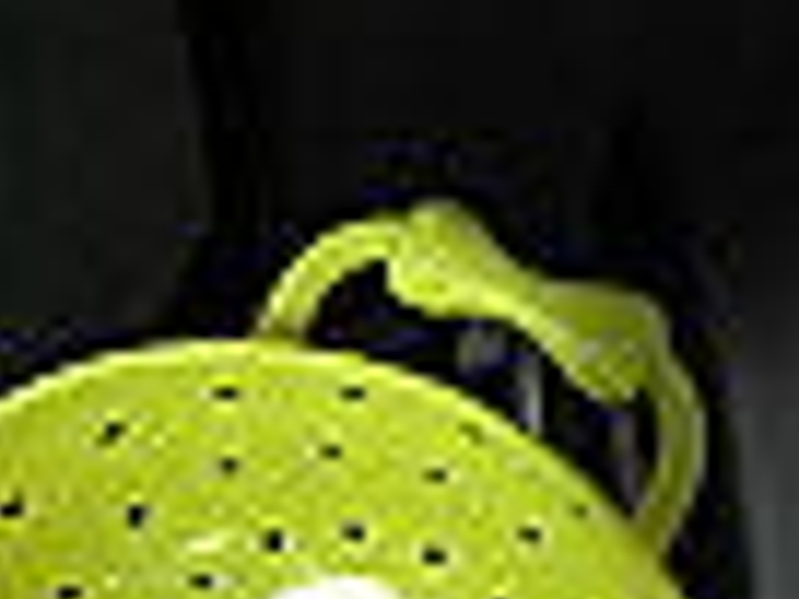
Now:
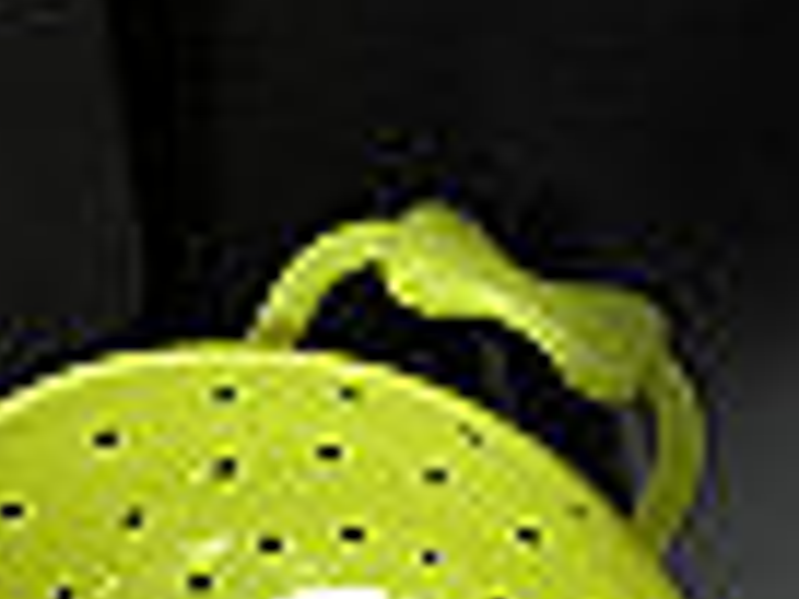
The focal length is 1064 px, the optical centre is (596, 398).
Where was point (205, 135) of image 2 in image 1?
[272, 62]
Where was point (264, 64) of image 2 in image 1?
out of view
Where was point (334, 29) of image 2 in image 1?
out of view
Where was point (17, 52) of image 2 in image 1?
out of view
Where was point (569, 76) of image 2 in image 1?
out of view
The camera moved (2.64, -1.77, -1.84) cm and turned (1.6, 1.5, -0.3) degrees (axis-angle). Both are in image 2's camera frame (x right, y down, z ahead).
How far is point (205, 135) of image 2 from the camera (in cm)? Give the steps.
Same point in image 1: (272, 62)
Lens distortion: small
With the camera's turn undone = (272, 62) rotated by (-1.6, -1.5, 0.3) degrees = (246, 90)
Shift in y = 90 - 135 = -45 px
Pixels from centre = 90 - 398 = -308 px
Depth = (focal length * move down - pixels from centre * move ahead) / shift = (1064 * (-1.77) - (-308) * (-1.84)) / (-45) = (-1883.28 - 566.72) / (-45) = -2450 / (-45) = 54.4 cm
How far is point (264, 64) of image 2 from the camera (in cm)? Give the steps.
Same point in image 1: out of view, so can't triangulate
Depth by eye ~ 52.3 cm
